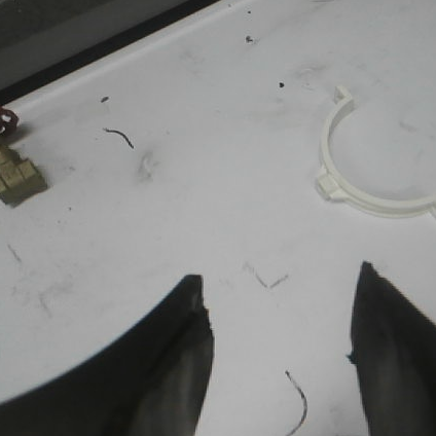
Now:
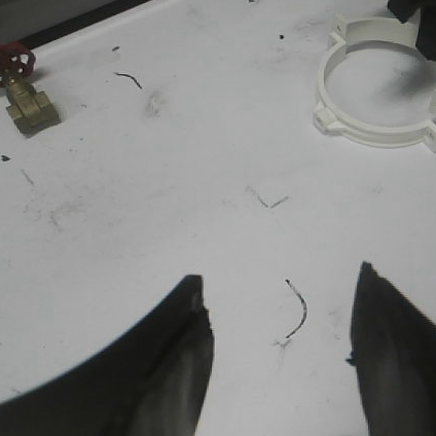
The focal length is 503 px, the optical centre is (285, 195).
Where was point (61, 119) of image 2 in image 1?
[47, 185]
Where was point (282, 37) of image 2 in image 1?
[282, 85]
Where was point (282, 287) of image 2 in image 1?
[281, 380]
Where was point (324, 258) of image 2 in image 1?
[326, 348]
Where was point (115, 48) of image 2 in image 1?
[104, 99]
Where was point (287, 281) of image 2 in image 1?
[286, 373]
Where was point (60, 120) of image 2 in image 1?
[46, 186]
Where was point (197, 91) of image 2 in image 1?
[192, 149]
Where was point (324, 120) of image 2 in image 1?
[326, 188]
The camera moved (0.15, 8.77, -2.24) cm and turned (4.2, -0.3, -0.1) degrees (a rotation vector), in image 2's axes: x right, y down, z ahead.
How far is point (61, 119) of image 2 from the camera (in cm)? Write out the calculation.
Same point in image 1: (47, 185)
Lens distortion: small
Corrected for the turn = (47, 185) rotated by (-4.2, 0.3, 0.1) degrees = (50, 221)
Shift in y = 221 − 119 = 102 px
Pixels from centre = 221 − 195 = 26 px
Depth = (focal length × move down − pixels from centre × move ahead) / shift = (503 × 8.77 − 26 × (-2.24)) / 102 = (4411.31 − (-58.24)) / 102 = 4469.55 / 102 = 43.8 cm
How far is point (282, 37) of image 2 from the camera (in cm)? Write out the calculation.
Same point in image 1: (282, 85)
Lens distortion: small
Corrected for the turn = (282, 85) rotated by (-4.2, 0.3, 0.1) degrees = (285, 123)
Shift in y = 123 − 37 = 86 px
Pixels from centre = 123 − 195 = -72 px
Depth = (focal length × move down − pixels from centre × move ahead) / shift = (503 × 8.77 − (-72) × (-2.24)) / 86 = (4411.31 − 161.28) / 86 = 4250.03 / 86 = 49.4 cm
